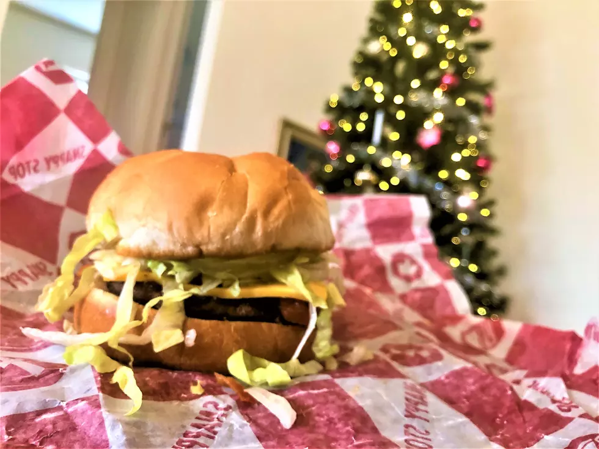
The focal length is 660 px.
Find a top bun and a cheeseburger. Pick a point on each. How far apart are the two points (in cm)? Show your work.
Top bun: at (211, 206), depth: about 27.8 cm
Cheeseburger: at (200, 269), depth: about 28.5 cm
Gap across the image: about 2.8 cm
Depth gap = 28.5 - 27.8 = 0.7 cm
Straight-line distance = sqrt(gap across the image^2 + depth gap^2) = sqrt(2.8^2 + 0.7^2) = 2.9 cm
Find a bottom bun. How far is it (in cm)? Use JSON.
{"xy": [205, 338], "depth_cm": 28.0}
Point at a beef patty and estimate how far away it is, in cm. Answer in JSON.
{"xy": [225, 306], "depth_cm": 28.6}
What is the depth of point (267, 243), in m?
0.280
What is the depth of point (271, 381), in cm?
27.4
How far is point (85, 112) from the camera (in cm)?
38.0
